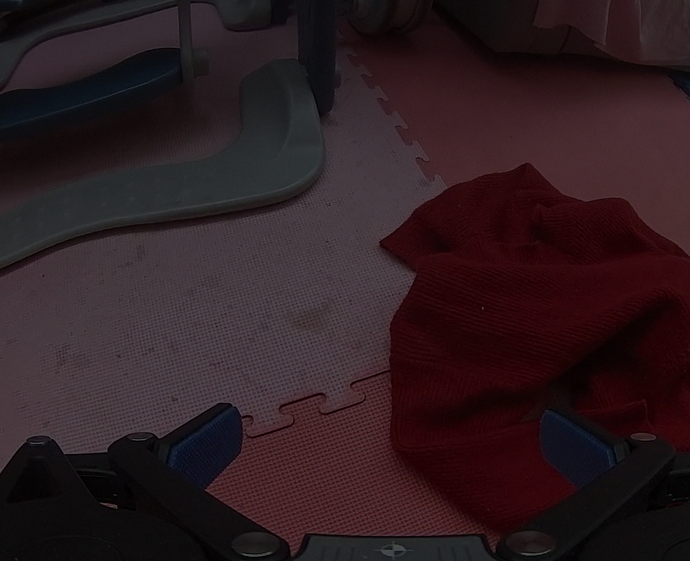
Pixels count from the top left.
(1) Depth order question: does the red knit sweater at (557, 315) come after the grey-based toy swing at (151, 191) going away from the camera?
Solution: nope
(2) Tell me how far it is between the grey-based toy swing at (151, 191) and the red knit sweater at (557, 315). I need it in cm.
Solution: 51.3
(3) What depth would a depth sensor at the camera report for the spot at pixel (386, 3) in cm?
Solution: 73.1
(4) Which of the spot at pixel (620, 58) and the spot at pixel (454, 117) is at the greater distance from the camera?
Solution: spot at pixel (620, 58)
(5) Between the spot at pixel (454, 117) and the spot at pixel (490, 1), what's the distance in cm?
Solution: 28.8
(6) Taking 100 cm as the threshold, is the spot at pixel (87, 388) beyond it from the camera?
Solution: nope
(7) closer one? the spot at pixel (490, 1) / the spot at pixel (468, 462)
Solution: spot at pixel (468, 462)
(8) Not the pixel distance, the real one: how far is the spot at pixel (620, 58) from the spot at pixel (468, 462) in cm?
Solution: 99.0
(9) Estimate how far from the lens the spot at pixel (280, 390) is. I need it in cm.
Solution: 45.8
